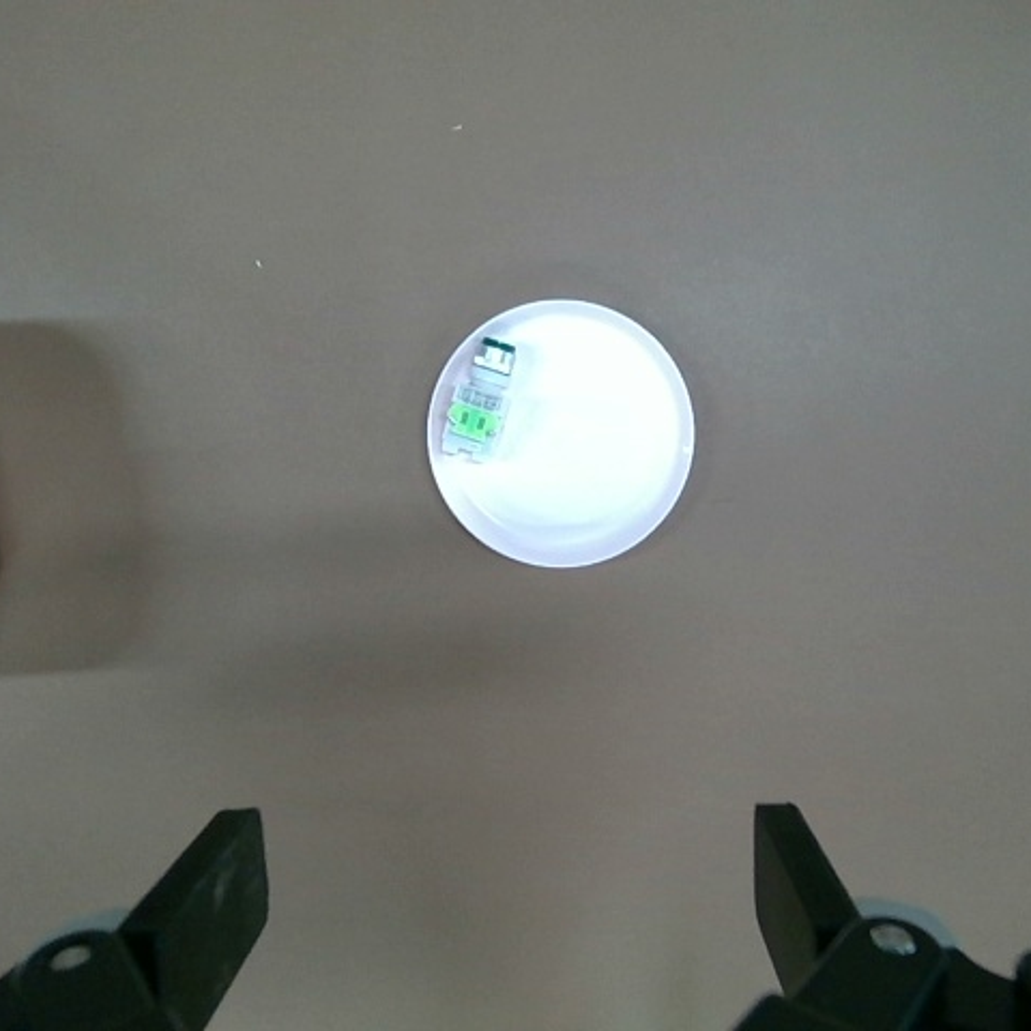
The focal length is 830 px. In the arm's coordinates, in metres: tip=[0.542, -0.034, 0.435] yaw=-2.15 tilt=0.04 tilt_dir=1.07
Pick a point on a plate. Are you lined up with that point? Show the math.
Plate: pixel (583, 473)
Spot straight below the gripper: (570, 529)
Gap right in the picture ≈ 0.009 m
Gap up in the picture ≈ 0.041 m
Picture right, in the arm's axes = (cos(yaw), sin(yaw)) = (cos(-2.15), sin(-2.15)) = (-0.547, -0.837)
Picture up, in the arm's axes = (-sin(yaw), cos(yaw)) = (0.837, -0.547)
Move = gap right · picture right + gap up · picture up = 0.009 · (-0.547, -0.837) + 0.041 · (0.837, -0.547) = (0.029, -0.030) m
New position = tip + move = (0.542, -0.034) + (0.029, -0.030) = (0.571, -0.064) m
Length of the move = √(0.029² + (-0.030)²) = 0.042 m
Lined up (within 0.02 m)? 0.042 ≥ 0.02, so no
